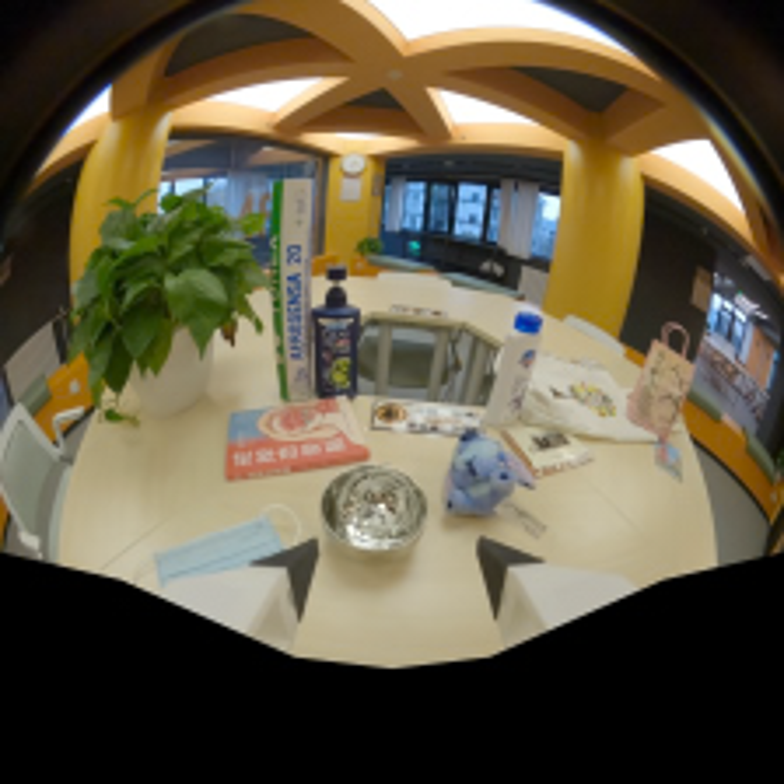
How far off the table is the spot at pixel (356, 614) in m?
0.000
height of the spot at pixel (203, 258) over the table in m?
0.276
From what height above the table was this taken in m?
0.319
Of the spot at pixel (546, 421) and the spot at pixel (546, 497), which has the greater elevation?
spot at pixel (546, 421)
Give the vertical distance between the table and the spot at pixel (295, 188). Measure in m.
0.369
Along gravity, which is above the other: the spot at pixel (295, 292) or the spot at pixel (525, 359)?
spot at pixel (295, 292)
